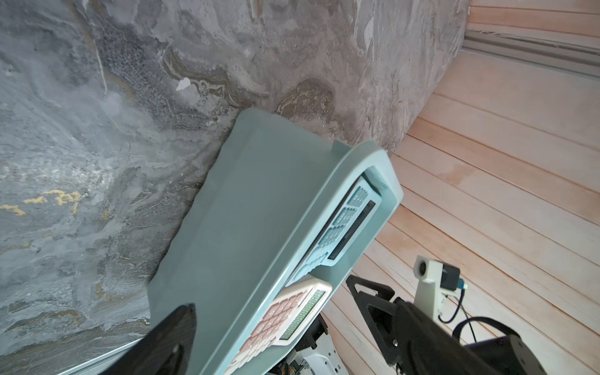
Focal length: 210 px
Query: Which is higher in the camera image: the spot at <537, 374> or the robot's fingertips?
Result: In the camera image, the robot's fingertips appear higher than the spot at <537, 374>.
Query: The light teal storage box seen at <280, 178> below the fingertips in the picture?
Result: No.
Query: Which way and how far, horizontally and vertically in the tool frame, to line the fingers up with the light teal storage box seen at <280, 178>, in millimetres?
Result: To line the gripper up with the light teal storage box seen at <280, 178> in its own frame, it should move 11mm to the left and 26mm up.
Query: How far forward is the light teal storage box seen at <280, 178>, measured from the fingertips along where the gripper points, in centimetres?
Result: Moving straight along its axis, the tool tip reaches the level of the light teal storage box seen at <280, 178> after 7.9cm.
